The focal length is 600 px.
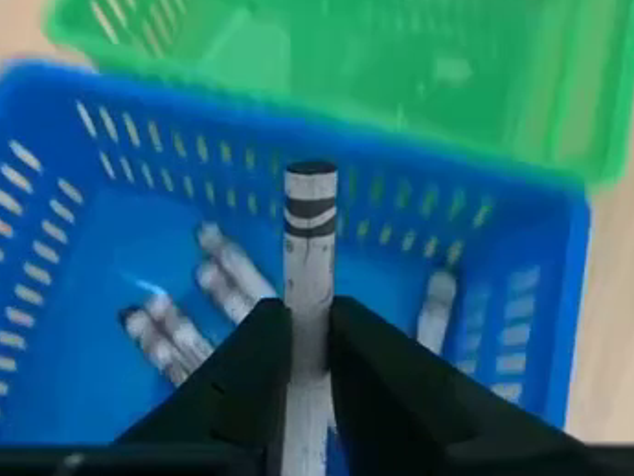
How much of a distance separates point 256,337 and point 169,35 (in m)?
0.16

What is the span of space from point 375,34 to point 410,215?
8.5 cm

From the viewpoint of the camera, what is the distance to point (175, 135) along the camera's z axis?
6.30 inches

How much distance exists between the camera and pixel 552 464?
0.148 feet

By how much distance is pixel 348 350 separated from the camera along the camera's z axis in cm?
9.1

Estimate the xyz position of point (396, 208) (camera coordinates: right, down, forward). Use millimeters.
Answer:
(21, -8, 168)

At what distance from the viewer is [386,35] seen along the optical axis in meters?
0.22

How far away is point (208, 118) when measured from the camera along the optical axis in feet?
0.49

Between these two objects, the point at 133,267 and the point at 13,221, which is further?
the point at 133,267

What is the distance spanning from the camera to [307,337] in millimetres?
100

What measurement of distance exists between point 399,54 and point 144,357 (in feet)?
0.45

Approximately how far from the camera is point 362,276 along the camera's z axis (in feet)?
0.63

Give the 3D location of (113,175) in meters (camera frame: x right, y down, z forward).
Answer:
(-0.067, -0.021, 0.190)

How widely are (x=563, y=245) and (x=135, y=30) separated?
0.14m

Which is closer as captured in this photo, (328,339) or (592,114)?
(328,339)

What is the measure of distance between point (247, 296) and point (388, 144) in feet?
0.22

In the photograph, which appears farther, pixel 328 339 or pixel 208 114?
pixel 208 114

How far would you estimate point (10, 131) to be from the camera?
0.496ft

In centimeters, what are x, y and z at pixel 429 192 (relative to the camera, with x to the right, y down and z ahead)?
(2.8, -1.2, 15.6)

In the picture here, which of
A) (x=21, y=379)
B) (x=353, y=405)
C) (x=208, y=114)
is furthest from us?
(x=21, y=379)

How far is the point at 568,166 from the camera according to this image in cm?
14.4

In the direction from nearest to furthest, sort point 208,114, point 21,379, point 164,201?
1. point 208,114
2. point 21,379
3. point 164,201

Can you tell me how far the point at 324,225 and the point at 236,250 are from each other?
3.66 inches
